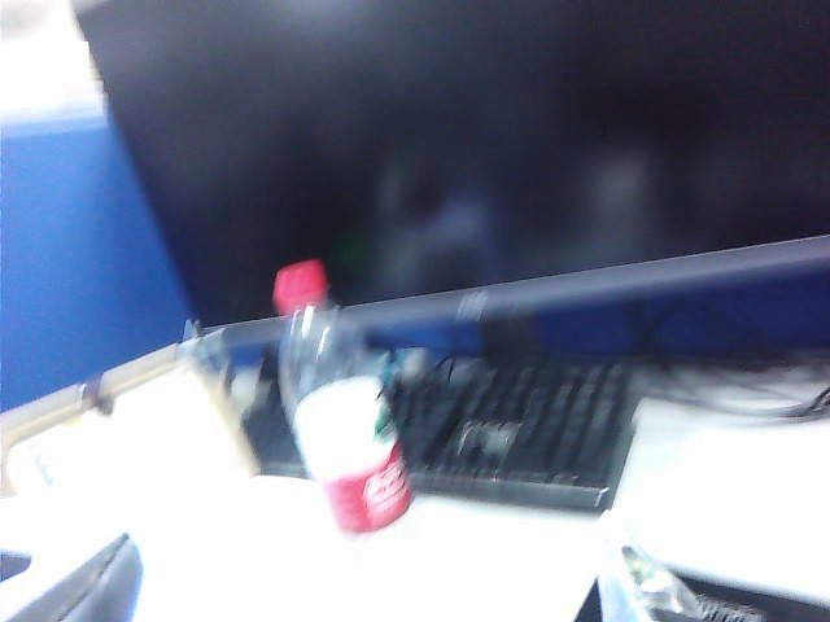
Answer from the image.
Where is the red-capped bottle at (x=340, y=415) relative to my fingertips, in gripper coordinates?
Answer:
50mm to the left, 183mm down and 233mm forward
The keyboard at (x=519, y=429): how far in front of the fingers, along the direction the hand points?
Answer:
296mm
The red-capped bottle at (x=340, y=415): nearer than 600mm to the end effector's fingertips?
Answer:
yes
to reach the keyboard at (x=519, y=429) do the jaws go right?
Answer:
yes
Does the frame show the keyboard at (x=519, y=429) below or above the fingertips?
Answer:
above
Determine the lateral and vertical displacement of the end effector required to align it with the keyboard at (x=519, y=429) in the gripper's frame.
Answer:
81mm to the right and 251mm down
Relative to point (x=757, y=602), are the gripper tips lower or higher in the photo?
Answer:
higher
